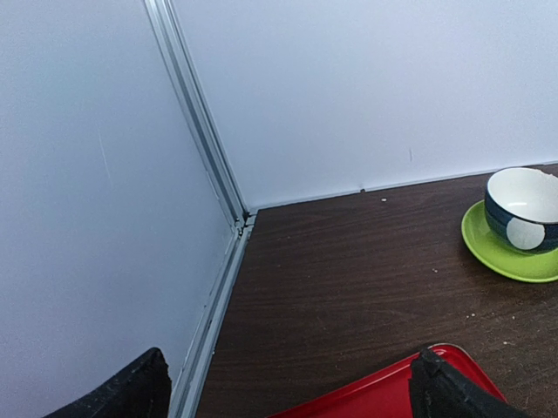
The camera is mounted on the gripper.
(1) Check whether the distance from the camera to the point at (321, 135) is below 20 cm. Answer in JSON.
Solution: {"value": false}
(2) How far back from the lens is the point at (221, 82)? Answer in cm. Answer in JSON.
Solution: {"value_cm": 41.7}
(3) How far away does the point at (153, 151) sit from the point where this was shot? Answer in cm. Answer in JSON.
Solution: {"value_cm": 33.3}
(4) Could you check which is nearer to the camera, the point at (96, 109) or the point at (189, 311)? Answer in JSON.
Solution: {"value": "point at (96, 109)"}
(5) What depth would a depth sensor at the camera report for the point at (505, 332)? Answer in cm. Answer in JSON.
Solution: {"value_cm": 19.7}
